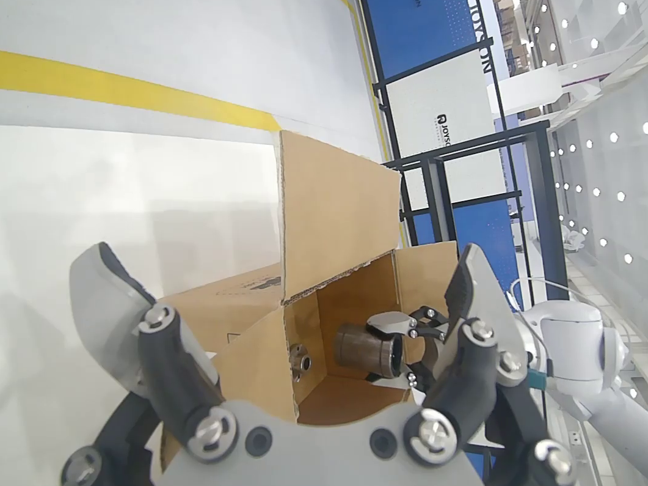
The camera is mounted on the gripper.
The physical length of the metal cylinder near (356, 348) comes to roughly 0.08 metres.
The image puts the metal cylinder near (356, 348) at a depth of 0.34 metres.
